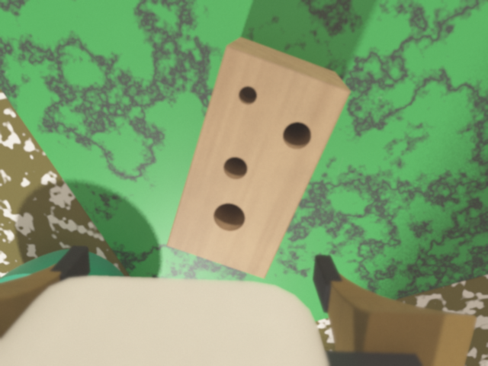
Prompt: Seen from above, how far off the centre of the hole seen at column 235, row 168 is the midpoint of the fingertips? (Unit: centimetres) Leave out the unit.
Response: 1.6

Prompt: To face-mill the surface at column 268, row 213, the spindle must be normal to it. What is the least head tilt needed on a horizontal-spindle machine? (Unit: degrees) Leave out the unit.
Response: 90

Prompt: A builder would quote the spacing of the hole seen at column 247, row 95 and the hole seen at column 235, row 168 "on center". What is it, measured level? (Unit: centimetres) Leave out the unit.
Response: 3.2

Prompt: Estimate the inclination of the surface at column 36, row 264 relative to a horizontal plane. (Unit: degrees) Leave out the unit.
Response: 80

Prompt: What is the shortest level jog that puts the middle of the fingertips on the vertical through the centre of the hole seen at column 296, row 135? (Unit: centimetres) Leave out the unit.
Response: 4.4

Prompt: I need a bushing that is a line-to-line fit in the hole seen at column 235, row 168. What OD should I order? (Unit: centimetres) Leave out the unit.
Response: 1.0

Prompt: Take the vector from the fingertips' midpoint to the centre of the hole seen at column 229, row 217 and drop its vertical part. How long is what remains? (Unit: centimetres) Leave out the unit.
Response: 0.9

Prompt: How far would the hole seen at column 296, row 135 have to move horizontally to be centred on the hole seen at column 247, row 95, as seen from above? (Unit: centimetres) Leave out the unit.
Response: 2.6

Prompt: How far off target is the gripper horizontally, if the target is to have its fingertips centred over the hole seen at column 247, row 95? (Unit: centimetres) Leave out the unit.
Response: 4.8

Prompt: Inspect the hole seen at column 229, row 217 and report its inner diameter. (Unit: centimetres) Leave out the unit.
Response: 1.5

